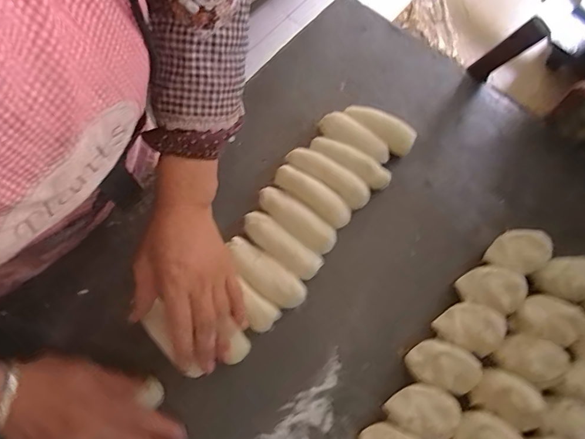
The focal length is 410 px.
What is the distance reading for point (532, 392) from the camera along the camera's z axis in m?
0.429

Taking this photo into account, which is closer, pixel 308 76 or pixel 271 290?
pixel 271 290

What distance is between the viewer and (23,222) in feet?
0.829

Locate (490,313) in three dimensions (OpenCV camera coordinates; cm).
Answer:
(22.2, 10.5, 45.8)

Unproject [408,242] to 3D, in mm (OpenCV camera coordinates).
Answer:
(148, 29, 525)

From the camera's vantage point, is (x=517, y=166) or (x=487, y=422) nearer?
(x=487, y=422)

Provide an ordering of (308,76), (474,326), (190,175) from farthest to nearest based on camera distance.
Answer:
(308,76) > (474,326) > (190,175)

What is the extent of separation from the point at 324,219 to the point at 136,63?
29.1 cm

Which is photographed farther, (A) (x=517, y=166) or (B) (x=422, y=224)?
(A) (x=517, y=166)

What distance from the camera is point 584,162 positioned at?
58.9 cm

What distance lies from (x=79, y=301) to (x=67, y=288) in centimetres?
2.1

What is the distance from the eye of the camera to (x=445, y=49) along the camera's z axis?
0.649 metres

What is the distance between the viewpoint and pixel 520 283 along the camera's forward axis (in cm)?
46.3

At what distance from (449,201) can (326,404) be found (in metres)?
0.298

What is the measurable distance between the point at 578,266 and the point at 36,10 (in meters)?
0.568

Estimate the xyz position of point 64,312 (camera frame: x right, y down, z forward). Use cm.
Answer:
(-26.4, 10.8, 48.1)

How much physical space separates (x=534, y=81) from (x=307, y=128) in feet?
1.203

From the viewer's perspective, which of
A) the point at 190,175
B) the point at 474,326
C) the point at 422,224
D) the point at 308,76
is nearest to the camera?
the point at 190,175

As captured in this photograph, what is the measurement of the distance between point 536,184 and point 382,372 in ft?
1.218

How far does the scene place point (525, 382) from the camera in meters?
0.437

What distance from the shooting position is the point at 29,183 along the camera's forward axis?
22.7cm

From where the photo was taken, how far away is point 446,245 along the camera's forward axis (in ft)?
1.697

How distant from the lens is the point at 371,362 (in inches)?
18.60
